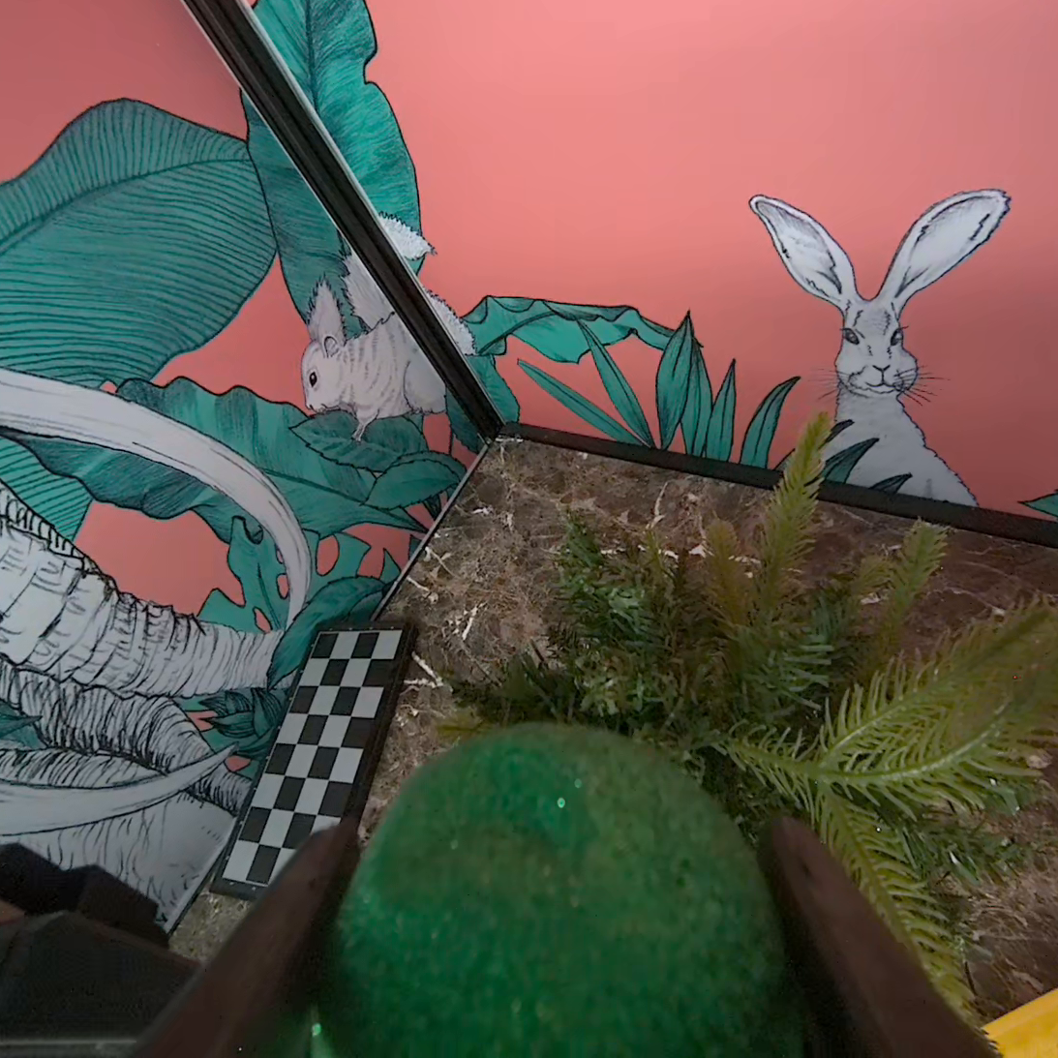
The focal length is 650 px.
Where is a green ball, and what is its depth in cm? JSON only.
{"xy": [558, 906], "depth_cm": 6.8}
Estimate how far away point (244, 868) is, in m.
0.657
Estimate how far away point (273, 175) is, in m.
0.689
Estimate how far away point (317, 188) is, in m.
0.722
